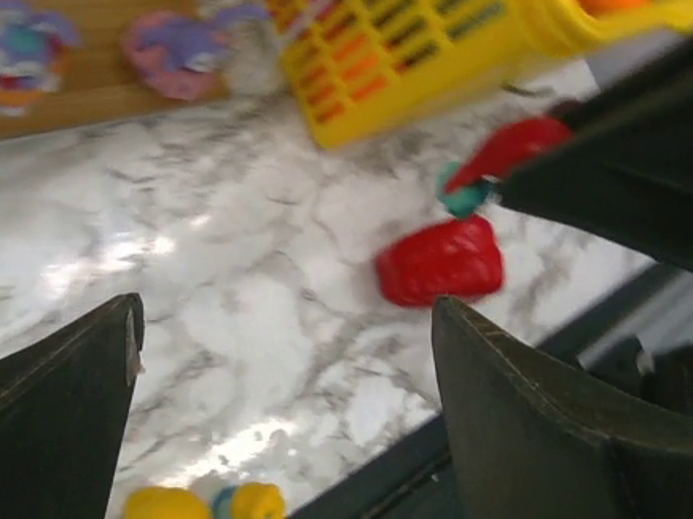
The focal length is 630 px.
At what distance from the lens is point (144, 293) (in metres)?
0.381

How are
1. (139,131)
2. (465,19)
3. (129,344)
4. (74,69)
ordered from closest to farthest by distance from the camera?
(129,344)
(465,19)
(74,69)
(139,131)

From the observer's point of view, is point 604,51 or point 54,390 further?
point 604,51

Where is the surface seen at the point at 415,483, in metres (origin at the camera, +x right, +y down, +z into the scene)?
(0.050, 0.164, 0.467)

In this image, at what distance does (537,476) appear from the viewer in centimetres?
8.2

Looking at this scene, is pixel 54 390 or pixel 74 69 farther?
pixel 74 69

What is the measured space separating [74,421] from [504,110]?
0.583m

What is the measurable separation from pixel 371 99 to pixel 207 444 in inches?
9.47

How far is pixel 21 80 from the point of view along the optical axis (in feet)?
1.003

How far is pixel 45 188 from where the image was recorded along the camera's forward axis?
1.181 feet

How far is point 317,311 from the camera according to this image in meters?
0.450

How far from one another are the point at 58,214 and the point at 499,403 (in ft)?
1.088

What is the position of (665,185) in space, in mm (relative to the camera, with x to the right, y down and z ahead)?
(97, -23, 194)

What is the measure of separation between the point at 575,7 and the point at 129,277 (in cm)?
28.4

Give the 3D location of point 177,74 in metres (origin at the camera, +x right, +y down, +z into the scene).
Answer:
(-0.105, -0.116, 0.378)

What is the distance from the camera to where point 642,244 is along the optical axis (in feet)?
0.670

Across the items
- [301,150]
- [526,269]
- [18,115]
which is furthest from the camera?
[526,269]

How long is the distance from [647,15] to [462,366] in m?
0.264

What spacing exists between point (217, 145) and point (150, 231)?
82 mm

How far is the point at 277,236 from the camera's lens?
44.4 cm

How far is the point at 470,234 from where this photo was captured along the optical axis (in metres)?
0.461

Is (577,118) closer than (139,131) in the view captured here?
Yes

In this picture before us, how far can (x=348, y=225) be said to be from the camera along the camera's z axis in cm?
48.2
